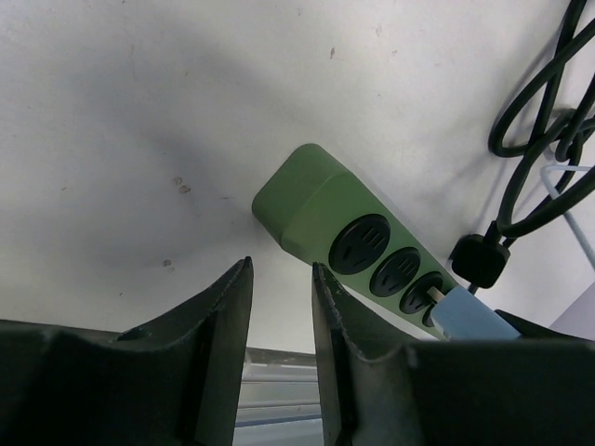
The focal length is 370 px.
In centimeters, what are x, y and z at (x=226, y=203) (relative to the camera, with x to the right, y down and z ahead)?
(-3.2, -1.0, 16.8)

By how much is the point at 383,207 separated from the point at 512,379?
15.1 centimetres

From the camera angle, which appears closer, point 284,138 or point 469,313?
point 284,138

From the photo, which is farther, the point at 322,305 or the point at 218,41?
the point at 218,41

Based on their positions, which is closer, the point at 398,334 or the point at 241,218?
the point at 398,334

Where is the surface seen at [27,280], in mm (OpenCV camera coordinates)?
(-106, 22, 143)

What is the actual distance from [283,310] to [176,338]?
0.551 feet

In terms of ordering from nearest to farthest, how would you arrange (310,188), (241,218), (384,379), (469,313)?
(384,379)
(310,188)
(241,218)
(469,313)

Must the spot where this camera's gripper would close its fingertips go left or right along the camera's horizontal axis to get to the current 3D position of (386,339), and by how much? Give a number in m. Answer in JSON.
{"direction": "right", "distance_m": 0.024}

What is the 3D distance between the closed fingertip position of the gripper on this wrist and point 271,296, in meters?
0.076

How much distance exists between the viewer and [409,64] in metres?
0.174

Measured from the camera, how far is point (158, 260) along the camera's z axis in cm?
16.7

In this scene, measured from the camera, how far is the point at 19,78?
10.8 centimetres

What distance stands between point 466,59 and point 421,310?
0.544 feet

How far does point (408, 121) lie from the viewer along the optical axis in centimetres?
19.4

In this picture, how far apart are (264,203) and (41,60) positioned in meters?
0.095

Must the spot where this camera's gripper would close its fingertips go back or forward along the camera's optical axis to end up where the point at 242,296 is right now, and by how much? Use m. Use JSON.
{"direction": "back", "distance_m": 0.032}

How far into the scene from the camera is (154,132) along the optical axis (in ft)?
0.443

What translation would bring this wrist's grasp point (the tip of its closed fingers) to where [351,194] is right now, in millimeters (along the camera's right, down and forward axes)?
(31, -31, 13)

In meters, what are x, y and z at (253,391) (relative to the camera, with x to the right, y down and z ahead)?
(-0.032, 0.123, 0.267)

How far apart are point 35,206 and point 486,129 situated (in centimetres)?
24.5

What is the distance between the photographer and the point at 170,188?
0.150m

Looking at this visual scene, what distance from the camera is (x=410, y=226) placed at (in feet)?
0.821

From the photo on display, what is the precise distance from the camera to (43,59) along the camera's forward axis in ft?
0.354

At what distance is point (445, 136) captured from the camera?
216 mm

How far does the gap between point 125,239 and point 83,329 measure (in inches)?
2.07

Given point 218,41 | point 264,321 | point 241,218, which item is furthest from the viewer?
point 264,321
